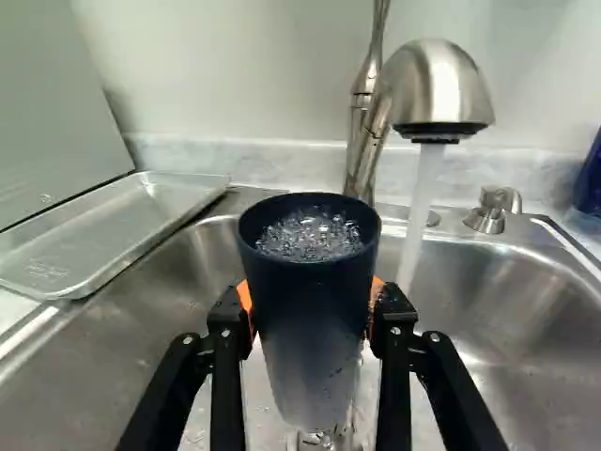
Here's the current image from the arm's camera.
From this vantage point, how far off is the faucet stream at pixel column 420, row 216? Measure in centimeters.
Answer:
14.5
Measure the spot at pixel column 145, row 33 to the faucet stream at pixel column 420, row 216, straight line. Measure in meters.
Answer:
0.570
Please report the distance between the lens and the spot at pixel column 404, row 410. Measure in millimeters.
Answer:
87
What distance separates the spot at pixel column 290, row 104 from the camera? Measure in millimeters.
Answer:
411
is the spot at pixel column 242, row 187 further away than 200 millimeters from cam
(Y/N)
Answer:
Y
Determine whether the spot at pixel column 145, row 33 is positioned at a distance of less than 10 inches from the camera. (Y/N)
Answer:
N
